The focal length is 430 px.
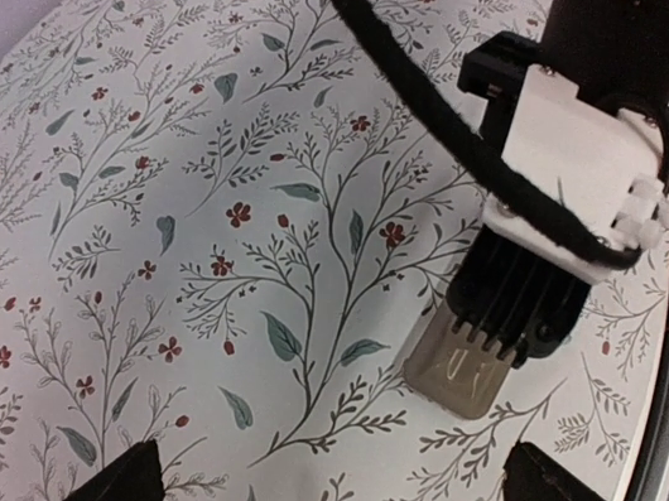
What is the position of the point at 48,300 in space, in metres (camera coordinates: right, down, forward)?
(-0.195, 0.034, 0.248)

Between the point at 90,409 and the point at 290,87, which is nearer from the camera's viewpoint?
the point at 90,409

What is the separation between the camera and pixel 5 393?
0.726 feet

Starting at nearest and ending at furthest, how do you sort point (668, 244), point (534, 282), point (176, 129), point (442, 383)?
point (534, 282)
point (442, 383)
point (668, 244)
point (176, 129)

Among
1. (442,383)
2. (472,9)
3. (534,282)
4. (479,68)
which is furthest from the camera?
(472,9)

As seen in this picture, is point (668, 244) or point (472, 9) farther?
point (472, 9)

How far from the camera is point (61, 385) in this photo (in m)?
0.22

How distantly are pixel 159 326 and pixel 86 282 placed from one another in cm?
6.7

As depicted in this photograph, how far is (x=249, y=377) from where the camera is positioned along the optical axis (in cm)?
22.3

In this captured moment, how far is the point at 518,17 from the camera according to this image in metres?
0.34

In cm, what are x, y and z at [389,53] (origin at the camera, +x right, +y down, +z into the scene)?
(1.0, -3.7, 7.4)

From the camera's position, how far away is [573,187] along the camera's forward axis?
0.10m

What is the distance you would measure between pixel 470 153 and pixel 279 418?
0.599 ft

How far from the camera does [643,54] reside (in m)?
0.10

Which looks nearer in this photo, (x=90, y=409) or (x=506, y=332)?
(x=506, y=332)

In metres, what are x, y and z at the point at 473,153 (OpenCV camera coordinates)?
(0.025, -0.017, 0.073)

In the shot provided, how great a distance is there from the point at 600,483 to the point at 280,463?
0.18 meters

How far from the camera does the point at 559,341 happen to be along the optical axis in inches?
3.80

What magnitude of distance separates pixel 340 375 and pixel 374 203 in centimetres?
10.6

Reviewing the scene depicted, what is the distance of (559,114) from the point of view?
0.356 ft

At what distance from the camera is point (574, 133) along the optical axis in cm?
10.5

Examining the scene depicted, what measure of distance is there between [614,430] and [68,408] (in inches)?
12.67

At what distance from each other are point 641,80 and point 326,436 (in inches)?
8.23
